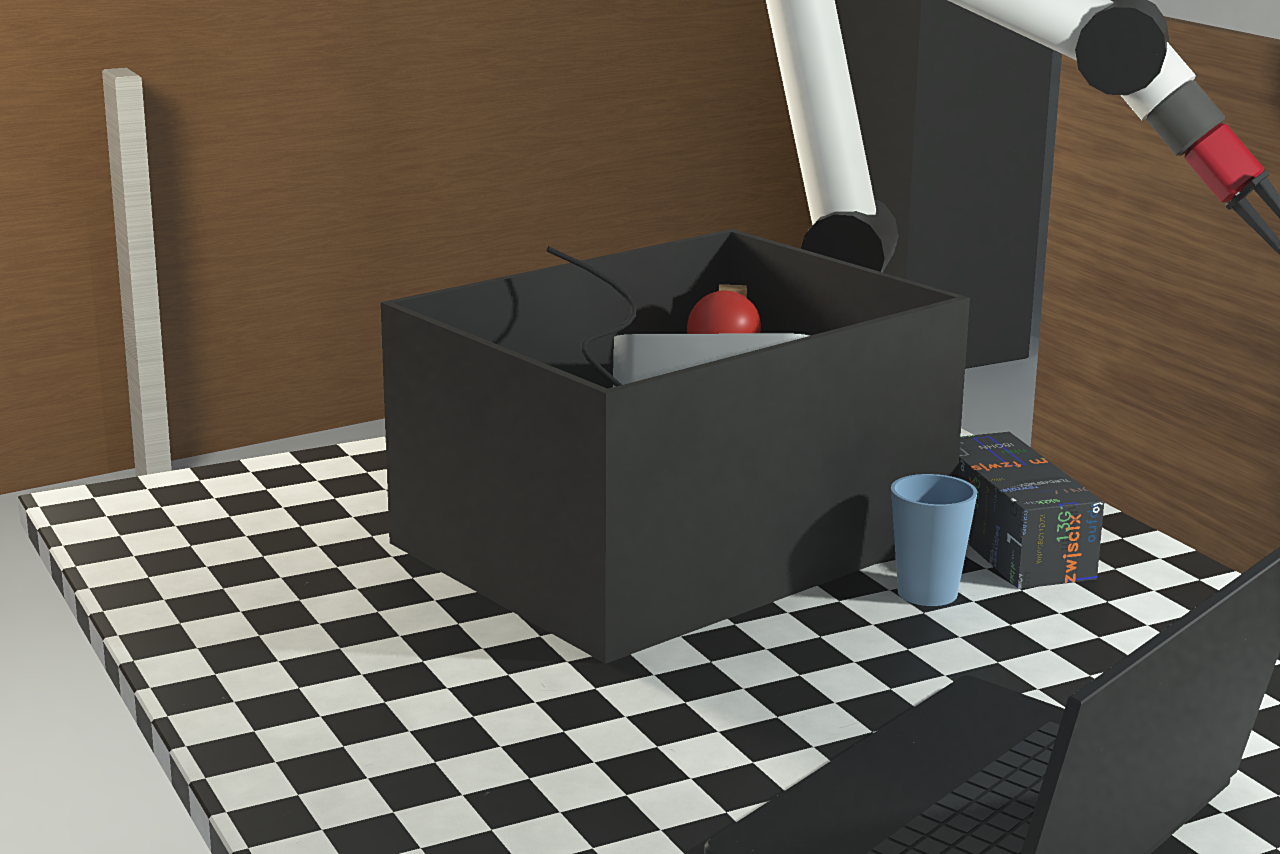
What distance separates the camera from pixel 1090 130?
2245 millimetres

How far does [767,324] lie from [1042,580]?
38.4 cm

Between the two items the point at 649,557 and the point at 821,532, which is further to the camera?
the point at 821,532

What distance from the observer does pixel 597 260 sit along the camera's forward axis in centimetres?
181.4

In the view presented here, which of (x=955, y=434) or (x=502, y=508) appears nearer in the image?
(x=502, y=508)

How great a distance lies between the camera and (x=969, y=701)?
1.463 m

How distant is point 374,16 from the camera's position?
13.837ft

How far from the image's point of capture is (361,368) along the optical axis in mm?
4448

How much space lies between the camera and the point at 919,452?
1721 mm

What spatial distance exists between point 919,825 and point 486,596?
0.483 metres

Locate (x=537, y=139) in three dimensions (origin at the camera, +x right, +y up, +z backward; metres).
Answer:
(-0.232, 0.650, -4.527)

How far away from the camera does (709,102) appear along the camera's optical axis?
4.761 m

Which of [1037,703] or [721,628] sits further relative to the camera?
[721,628]

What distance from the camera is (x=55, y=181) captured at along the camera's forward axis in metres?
3.943

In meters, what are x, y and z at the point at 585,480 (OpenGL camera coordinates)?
(-0.041, -0.040, -1.510)

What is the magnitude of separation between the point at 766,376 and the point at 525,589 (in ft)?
0.846

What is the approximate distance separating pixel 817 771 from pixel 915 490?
36.8 cm

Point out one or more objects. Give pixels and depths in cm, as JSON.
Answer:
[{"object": "cup", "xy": [931, 535], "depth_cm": 161.5}]
